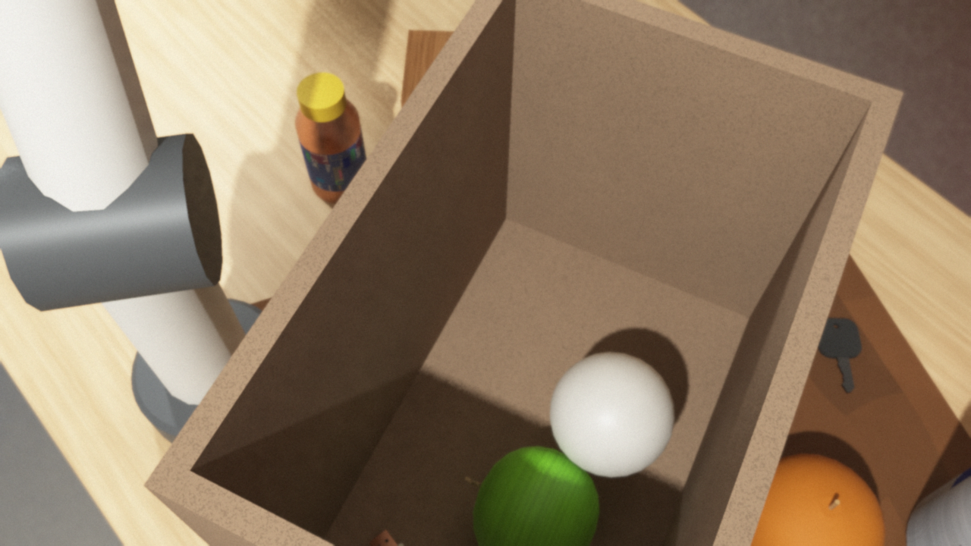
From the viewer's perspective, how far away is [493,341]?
59.2 centimetres

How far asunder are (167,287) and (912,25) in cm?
200.7

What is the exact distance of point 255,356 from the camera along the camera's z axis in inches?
13.74

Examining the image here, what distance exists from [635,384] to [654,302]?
147 millimetres

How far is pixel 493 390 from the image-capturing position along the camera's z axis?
1.887 feet

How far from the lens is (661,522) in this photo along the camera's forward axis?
535 millimetres

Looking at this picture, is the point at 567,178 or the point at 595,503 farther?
the point at 567,178

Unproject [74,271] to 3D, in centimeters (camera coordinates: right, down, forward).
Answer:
(-17.2, -0.1, 38.4)

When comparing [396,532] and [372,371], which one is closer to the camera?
[372,371]

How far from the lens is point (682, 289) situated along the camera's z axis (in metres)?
0.610

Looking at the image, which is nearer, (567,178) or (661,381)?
(661,381)

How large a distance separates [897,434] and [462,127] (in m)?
0.334

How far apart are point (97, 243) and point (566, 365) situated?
0.303m

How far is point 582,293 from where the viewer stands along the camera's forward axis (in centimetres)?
61.0

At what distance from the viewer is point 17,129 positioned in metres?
0.361

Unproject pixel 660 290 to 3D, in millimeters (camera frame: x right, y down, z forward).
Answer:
(117, 11, 612)

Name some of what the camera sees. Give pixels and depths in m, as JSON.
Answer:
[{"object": "key", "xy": [841, 346], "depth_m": 0.591}, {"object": "bottle", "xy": [328, 135], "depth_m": 0.589}]

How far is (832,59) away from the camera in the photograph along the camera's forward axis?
1956 millimetres
